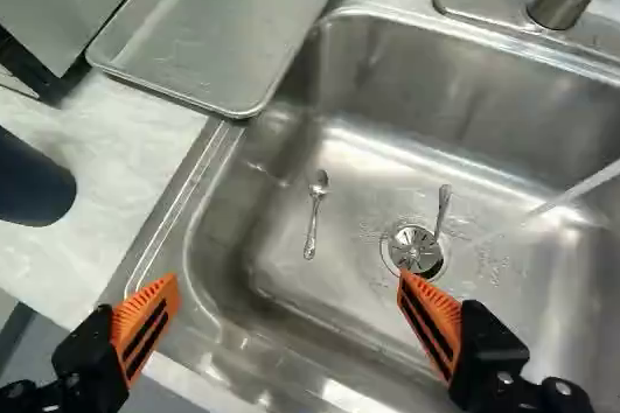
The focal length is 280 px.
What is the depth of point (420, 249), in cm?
47.1
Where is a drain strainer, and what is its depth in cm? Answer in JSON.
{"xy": [409, 249], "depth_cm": 47.3}
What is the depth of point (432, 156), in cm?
48.2
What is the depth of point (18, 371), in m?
1.05
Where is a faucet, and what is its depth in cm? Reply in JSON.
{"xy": [564, 5], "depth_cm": 28.0}
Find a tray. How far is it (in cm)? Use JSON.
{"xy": [209, 34], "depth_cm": 35.1}
